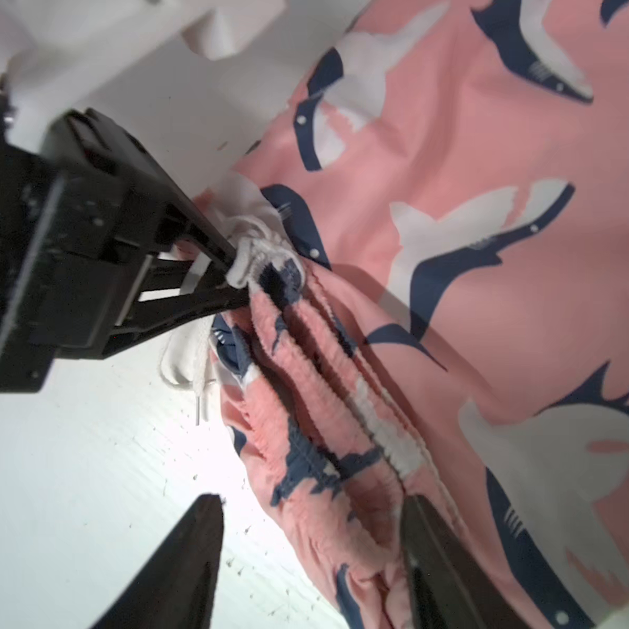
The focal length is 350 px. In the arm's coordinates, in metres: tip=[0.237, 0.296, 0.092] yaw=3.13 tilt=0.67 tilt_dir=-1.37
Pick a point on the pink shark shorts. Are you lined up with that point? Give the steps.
Pink shark shorts: at (568, 260)
Where the gripper would land if lowered straight down: (329, 469)
Gap right in the picture ≈ 0.105 m
Gap up in the picture ≈ 0.084 m
Picture right, in the arm's axes = (cos(yaw), sin(yaw)) = (cos(3.13), sin(3.13)) = (-1.000, 0.012)
Picture up, in the arm's axes = (-sin(yaw), cos(yaw)) = (-0.012, -1.000)
Move = gap right × picture right + gap up × picture up = 0.105 × (-1.000, 0.012) + 0.084 × (-0.012, -1.000) = (-0.106, -0.083) m
Target = tip + move = (0.237, 0.296) + (-0.106, -0.083) = (0.131, 0.213) m
Length of the move = √((-0.106)² + (-0.083)²) = 0.135 m
Lined up (within 0.02 m)? 0.135 ≥ 0.02, so no
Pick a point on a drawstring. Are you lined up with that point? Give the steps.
Drawstring: at (185, 353)
Where the gripper would land if lowered straight down: (329, 469)
Gap right in the picture ≈ -0.084 m
Gap up in the picture ≈ 0.046 m
Picture right, in the arm's axes = (cos(yaw), sin(yaw)) = (cos(3.13), sin(3.13)) = (-1.000, 0.012)
Picture up, in the arm's axes = (-sin(yaw), cos(yaw)) = (-0.012, -1.000)
Move = gap right × picture right + gap up × picture up = -0.084 × (-1.000, 0.012) + 0.046 × (-0.012, -1.000) = (0.083, -0.047) m
Target = tip + move = (0.237, 0.296) + (0.083, -0.047) = (0.320, 0.249) m
Length of the move = √(0.083² + (-0.047)²) = 0.095 m
Lined up (within 0.02 m)? 0.095 ≥ 0.02, so no
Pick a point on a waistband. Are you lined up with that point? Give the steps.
Waistband: at (322, 391)
Where the gripper would land if lowered straight down: (329, 469)
Gap right in the picture ≈ -0.003 m
Gap up in the picture ≈ 0.029 m
Picture right, in the arm's axes = (cos(yaw), sin(yaw)) = (cos(3.13), sin(3.13)) = (-1.000, 0.012)
Picture up, in the arm's axes = (-sin(yaw), cos(yaw)) = (-0.012, -1.000)
Move = gap right × picture right + gap up × picture up = -0.003 × (-1.000, 0.012) + 0.029 × (-0.012, -1.000) = (0.003, -0.029) m
Target = tip + move = (0.237, 0.296) + (0.003, -0.029) = (0.240, 0.267) m
Length of the move = √(0.003² + (-0.029)²) = 0.029 m
Lined up (within 0.02 m)? 0.029 ≥ 0.02, so no
